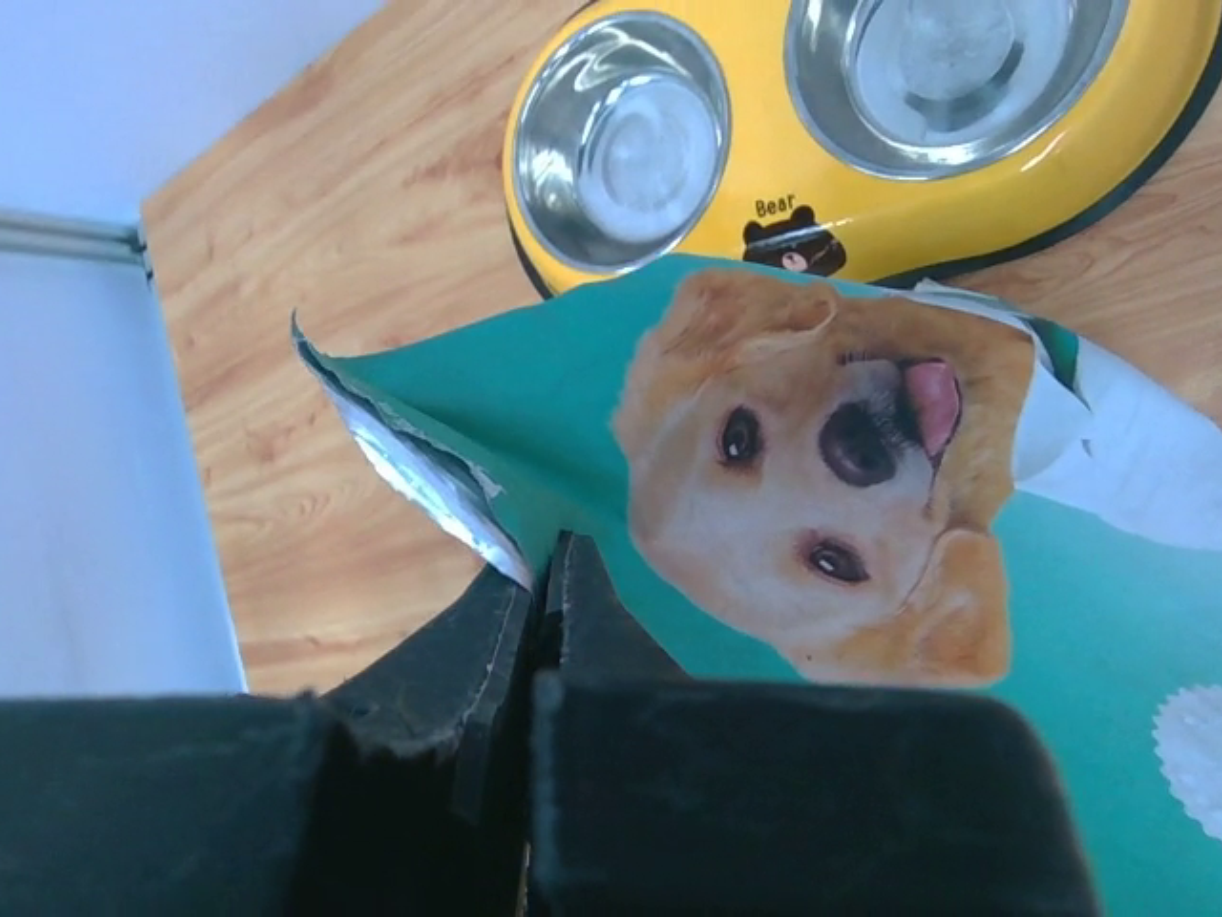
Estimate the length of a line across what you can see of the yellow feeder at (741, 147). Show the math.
Real size ≈ 33.6 cm
Opposite edges: (505, 147), (1177, 147)
Apparent size = 1177 - 505 = 672 px
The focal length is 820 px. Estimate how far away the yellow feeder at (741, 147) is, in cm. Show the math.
Distance = focal length × real size / apparent size = 820 × 33.6 / 672 = 41.0 cm
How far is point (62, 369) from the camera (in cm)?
76.9
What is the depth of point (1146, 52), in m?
0.328
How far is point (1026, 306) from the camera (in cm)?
39.0
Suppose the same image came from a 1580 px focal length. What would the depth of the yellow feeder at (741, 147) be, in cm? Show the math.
Distance = focal length × real size / apparent size = 1580 × 33.6 / 672 = 79.0 cm
